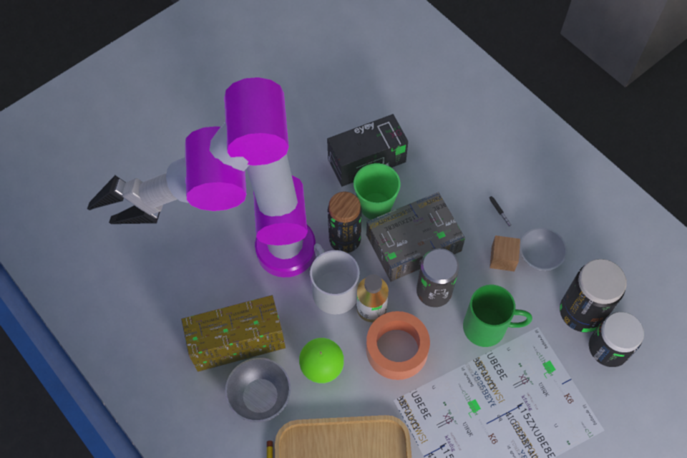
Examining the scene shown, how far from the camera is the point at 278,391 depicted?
59.34 inches

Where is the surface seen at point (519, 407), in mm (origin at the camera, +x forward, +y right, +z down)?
(1499, 306, 310)

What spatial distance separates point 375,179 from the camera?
1.650m

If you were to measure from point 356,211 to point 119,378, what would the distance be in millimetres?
511

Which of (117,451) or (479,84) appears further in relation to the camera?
(479,84)

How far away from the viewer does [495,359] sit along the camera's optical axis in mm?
1538

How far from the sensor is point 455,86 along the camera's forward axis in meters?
1.798

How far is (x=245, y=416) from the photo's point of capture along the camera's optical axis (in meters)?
1.475

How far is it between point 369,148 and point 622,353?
0.584m

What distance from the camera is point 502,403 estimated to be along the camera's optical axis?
4.928 feet

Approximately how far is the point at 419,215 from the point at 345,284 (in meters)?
0.188

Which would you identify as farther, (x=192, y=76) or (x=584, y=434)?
(x=192, y=76)

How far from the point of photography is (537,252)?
162.5cm

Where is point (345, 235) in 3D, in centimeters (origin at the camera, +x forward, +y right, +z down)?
(155.5, 0.3, 1.1)

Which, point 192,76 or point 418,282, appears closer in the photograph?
point 418,282

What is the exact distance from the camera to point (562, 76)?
8.630 feet

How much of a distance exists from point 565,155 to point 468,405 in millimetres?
552
